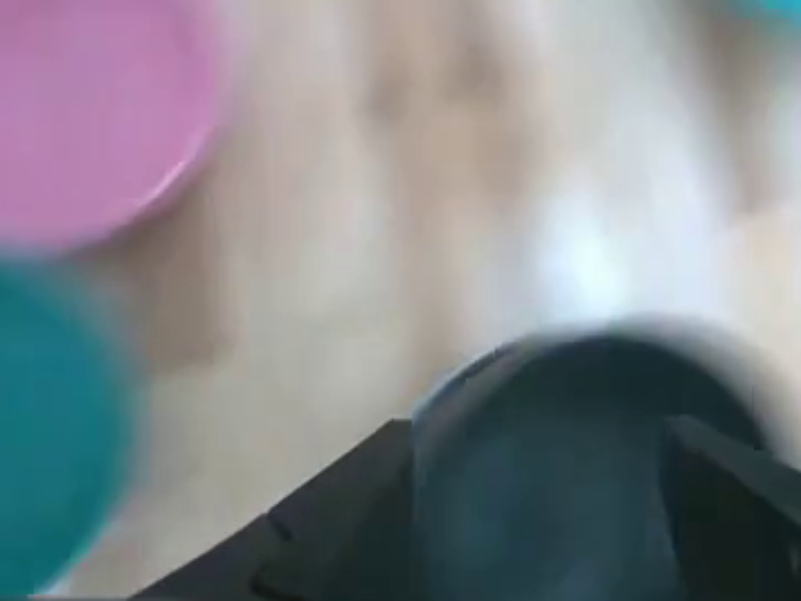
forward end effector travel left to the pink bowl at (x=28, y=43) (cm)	26.0
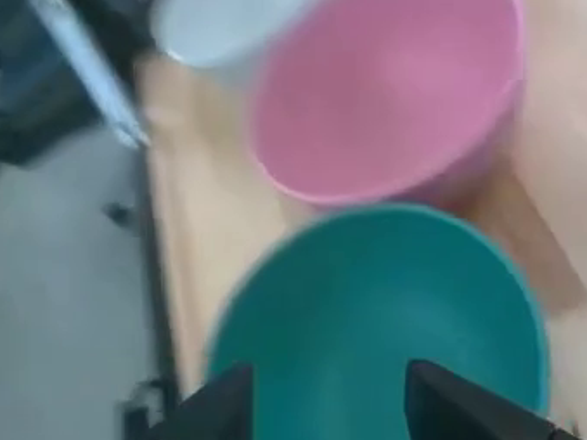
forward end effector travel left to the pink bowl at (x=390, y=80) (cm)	26.9
